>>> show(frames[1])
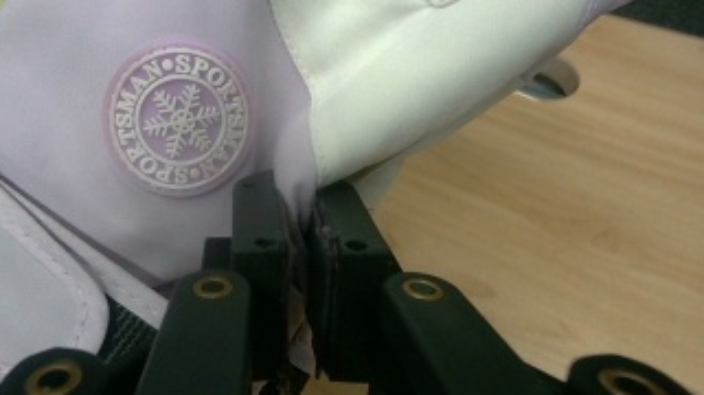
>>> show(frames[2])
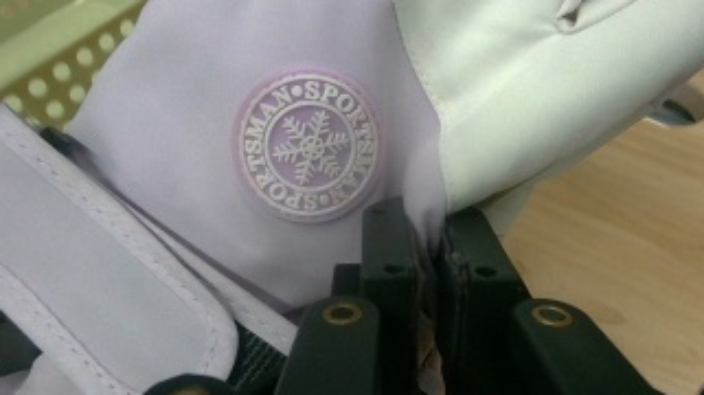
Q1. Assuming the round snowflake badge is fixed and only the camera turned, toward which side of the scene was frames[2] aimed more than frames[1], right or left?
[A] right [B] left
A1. [B] left

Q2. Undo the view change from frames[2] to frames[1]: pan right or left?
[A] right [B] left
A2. [B] left

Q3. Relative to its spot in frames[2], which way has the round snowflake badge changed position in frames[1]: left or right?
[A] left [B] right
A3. [A] left

